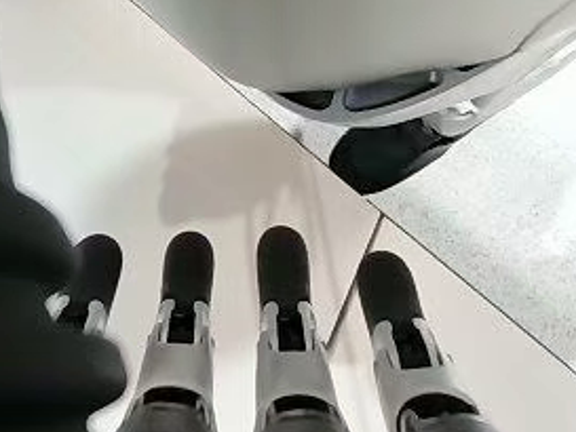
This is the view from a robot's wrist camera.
Q1. What's the depth of point (x=524, y=270) in this frame? I need it in meters.
A1. 0.625

Q2. What's the depth of point (x=517, y=138) in this frame? I need it in meters.
A2. 0.608

Q3. What's the depth of point (x=444, y=222) in this frame? I need it in meters.
A3. 0.632

Q4. What's the depth of point (x=433, y=234) in this frame? I need it in meters.
A4. 0.637

Q5. Determine the distance from point (x=444, y=222) to point (x=524, y=270). I need it in meters.
A5. 0.075

Q6. How far does point (x=433, y=234) sit from point (x=517, y=138)? I need it in meters.
A6. 0.113

